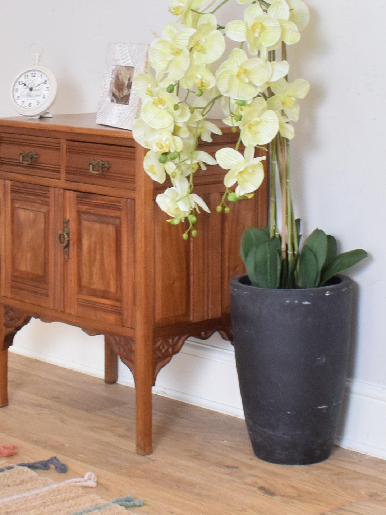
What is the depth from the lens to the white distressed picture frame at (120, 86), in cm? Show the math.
Edges: (130, 43), (115, 127)
Real size parallel to the image plane ≈ 21.0 cm
Size in the image = sqrt((130 - 115)^2 + (127 - 43)^2) = 85 px
Focal length ≈ 1740 px
Distance from the camera = focal length * real size / size in the image = 1740 * 21.0 / 85 = 429.9 cm
